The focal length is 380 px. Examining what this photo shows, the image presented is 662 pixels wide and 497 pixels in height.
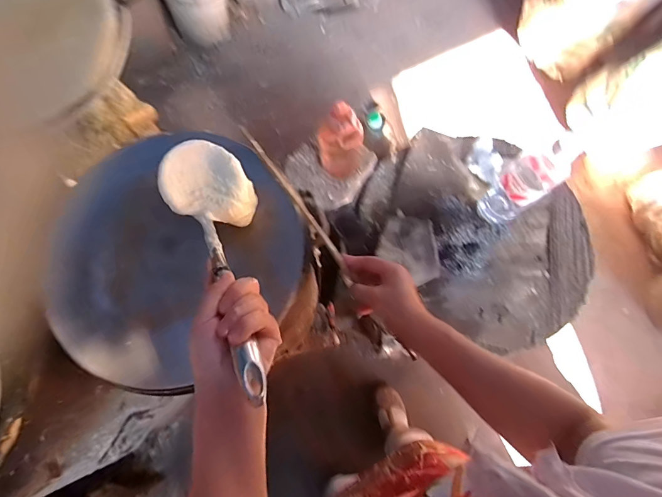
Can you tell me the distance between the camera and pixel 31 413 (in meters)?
0.514

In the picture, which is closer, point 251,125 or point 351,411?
point 351,411

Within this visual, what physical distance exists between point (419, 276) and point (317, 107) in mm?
1307

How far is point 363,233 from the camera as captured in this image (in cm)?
67.9

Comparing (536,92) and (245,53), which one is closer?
(245,53)

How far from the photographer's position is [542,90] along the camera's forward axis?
6.350 feet

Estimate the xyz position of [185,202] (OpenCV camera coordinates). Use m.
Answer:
(-0.180, -0.057, 0.467)

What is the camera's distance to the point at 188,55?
177.0 cm

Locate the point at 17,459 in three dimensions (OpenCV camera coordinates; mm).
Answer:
(-418, 282, 505)

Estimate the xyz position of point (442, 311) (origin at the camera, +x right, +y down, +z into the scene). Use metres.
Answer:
(0.186, 0.106, 0.634)

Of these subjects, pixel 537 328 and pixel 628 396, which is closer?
pixel 537 328

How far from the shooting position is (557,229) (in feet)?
2.242

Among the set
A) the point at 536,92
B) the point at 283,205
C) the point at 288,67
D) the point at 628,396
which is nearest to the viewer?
the point at 283,205

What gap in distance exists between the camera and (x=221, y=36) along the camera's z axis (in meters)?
1.784

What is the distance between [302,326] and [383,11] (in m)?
1.764

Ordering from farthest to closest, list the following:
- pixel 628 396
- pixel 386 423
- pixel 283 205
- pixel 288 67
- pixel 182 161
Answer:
1. pixel 288 67
2. pixel 628 396
3. pixel 386 423
4. pixel 283 205
5. pixel 182 161

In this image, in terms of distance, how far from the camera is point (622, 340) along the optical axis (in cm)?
141.0

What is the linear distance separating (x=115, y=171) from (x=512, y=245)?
661 mm

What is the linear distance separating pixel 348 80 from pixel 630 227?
1.394 m

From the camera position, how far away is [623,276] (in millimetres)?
1493

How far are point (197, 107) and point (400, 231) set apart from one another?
1.354 m

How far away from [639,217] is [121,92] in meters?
1.901

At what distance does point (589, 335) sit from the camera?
1451mm
